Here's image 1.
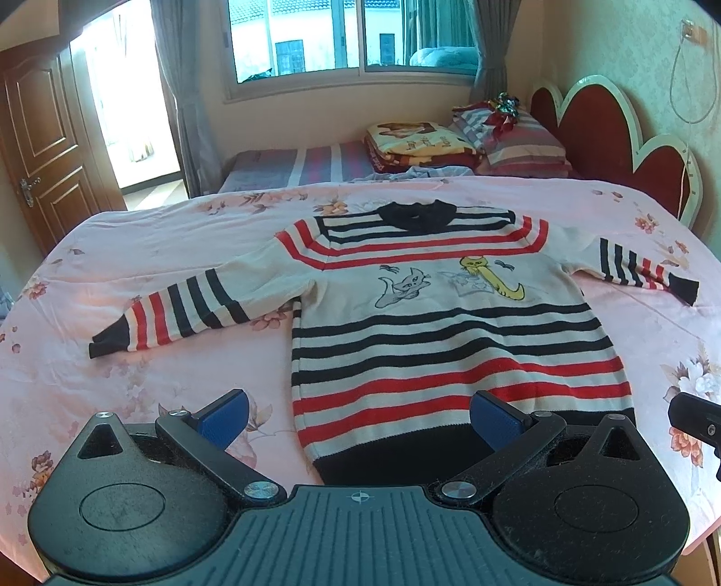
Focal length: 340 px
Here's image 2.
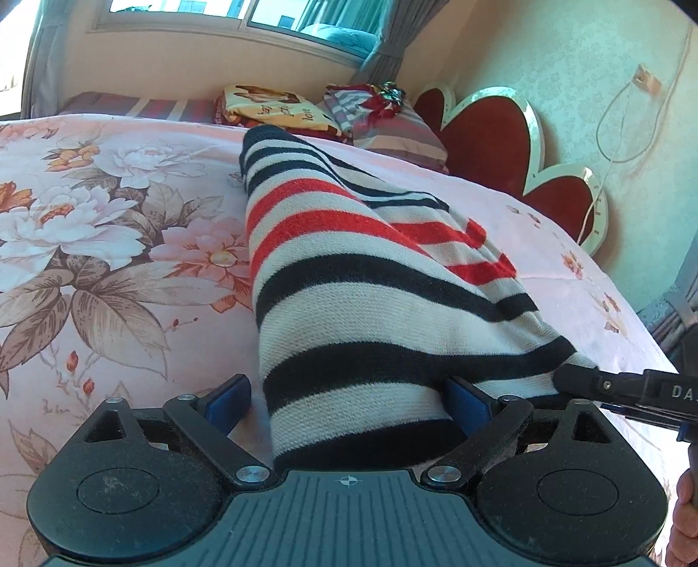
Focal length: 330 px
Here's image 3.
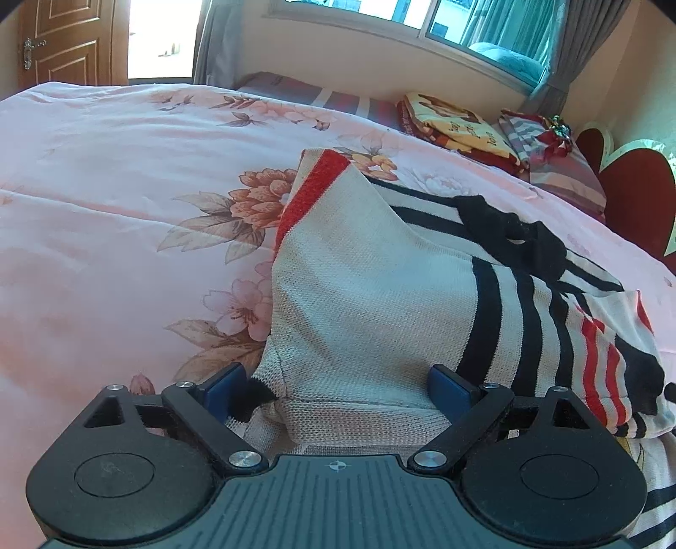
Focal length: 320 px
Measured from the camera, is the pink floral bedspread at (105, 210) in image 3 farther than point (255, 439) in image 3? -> yes
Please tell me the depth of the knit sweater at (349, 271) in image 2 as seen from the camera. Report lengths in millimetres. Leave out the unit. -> 135
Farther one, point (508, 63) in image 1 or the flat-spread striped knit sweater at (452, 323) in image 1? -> point (508, 63) in image 1
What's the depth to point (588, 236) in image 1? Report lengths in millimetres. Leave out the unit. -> 568
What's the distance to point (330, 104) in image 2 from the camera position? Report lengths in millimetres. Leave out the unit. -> 1392
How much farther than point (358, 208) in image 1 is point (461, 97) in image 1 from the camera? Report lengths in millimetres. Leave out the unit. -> 1106
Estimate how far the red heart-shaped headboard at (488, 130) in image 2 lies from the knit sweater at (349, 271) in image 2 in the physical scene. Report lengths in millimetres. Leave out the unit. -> 1565
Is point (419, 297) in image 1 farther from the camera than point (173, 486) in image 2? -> yes
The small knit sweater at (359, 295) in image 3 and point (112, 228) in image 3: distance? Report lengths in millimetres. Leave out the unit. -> 184
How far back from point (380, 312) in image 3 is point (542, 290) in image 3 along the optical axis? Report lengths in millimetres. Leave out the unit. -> 47
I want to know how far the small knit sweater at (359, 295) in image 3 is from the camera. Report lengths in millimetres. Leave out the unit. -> 168
